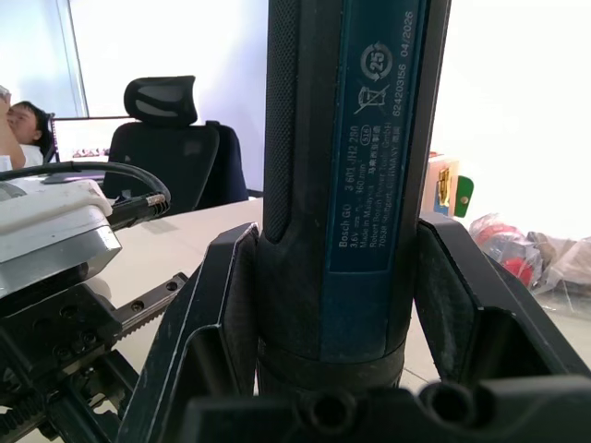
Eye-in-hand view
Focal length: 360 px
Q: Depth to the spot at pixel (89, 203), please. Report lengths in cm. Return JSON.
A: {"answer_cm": 11.1}
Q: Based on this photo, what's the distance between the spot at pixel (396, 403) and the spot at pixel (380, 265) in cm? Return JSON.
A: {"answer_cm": 2.8}
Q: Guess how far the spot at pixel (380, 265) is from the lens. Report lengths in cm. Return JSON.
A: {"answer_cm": 7.6}
